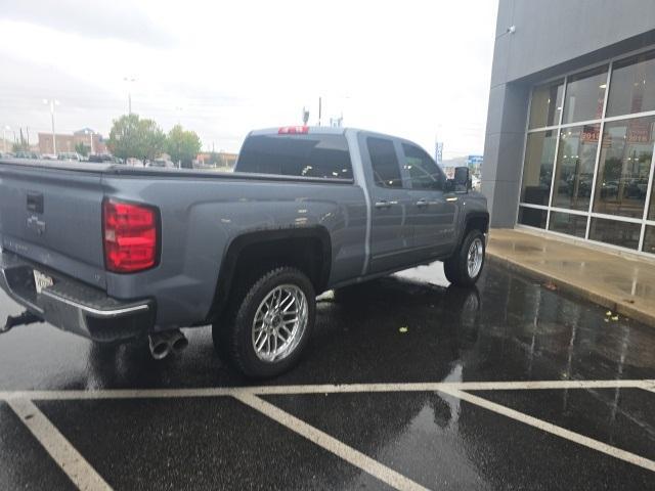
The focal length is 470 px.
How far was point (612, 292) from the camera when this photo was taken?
21.2 ft

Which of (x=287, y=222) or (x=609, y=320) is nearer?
(x=287, y=222)

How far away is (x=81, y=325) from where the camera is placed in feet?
8.57

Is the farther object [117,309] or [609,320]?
[609,320]

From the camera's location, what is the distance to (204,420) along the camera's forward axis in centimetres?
298

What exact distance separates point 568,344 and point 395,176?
2.41m

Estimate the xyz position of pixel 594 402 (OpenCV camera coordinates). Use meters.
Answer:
(1.96, 1.15, 3.48)

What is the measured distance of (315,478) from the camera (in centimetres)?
249

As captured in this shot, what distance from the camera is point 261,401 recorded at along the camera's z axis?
325cm

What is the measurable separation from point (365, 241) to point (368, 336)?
96cm

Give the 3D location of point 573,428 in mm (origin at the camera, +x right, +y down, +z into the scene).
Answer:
(1609, 1194, 3098)

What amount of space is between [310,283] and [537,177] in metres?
10.7

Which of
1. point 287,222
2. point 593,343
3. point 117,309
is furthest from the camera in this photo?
point 593,343

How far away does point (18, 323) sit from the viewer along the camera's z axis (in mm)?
3268

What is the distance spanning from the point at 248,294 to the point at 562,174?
1074 cm

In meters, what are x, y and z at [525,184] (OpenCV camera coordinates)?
(5.41, -1.66, 12.95)

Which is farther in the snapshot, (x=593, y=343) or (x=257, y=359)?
(x=593, y=343)

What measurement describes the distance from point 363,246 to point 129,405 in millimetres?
2311

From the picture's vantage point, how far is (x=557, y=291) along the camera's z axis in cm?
697

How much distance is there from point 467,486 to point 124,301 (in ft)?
6.87

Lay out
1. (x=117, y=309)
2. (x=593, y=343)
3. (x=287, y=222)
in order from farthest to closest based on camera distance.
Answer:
1. (x=593, y=343)
2. (x=287, y=222)
3. (x=117, y=309)

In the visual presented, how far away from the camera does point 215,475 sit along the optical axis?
2.48m

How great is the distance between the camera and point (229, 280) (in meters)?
3.10
